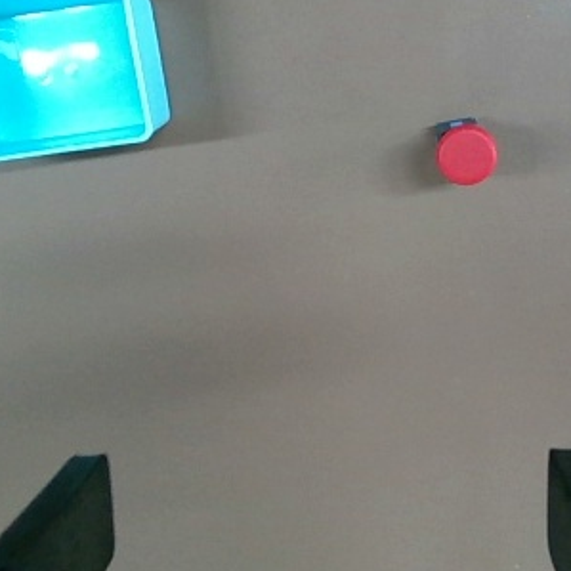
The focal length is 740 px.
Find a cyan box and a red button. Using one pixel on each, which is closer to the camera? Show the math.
Cyan box: at (37, 67), depth ≈ 53.3 cm
Red button: at (468, 155), depth ≈ 46.9 cm
Comparison: 46.9 < 53.3
Answer: red button
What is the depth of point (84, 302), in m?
0.559
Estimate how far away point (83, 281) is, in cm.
55.6
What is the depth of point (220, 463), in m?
0.579
